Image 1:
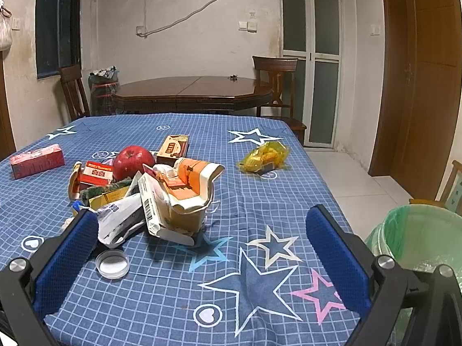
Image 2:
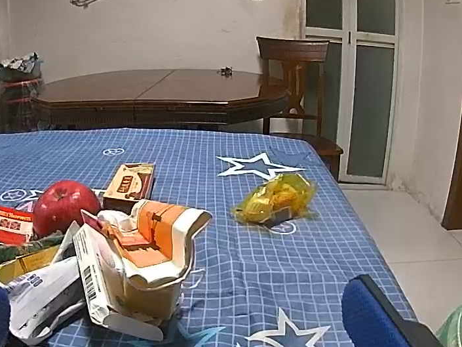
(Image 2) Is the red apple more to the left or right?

Left.

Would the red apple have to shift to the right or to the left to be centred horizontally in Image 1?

Right.

